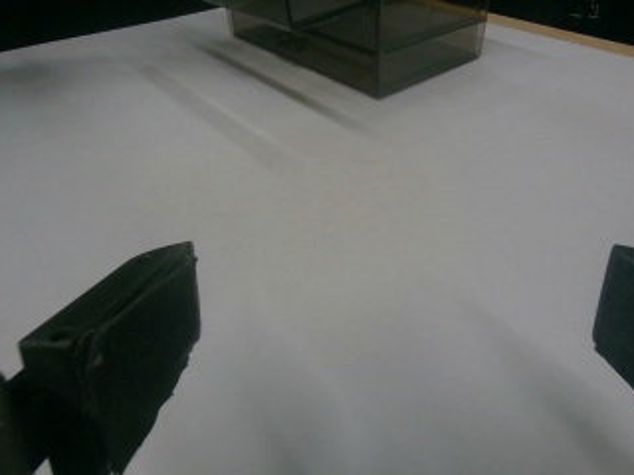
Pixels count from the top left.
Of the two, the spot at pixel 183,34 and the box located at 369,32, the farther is the spot at pixel 183,34.
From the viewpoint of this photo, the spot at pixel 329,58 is 0.359 m away.
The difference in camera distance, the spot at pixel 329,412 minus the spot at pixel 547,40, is -0.249 m.
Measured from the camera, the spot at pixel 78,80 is 0.413 m away.
